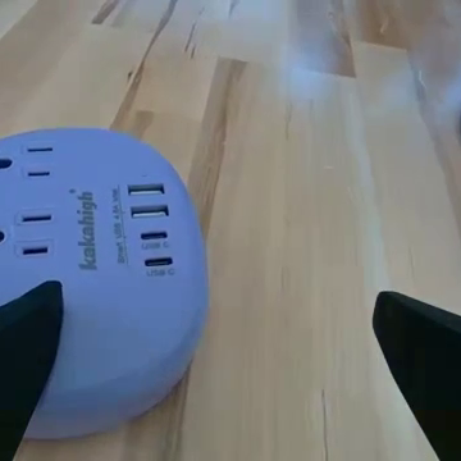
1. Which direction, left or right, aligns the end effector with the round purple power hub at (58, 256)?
Left
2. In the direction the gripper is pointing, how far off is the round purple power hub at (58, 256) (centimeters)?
Approx. 1.5 cm
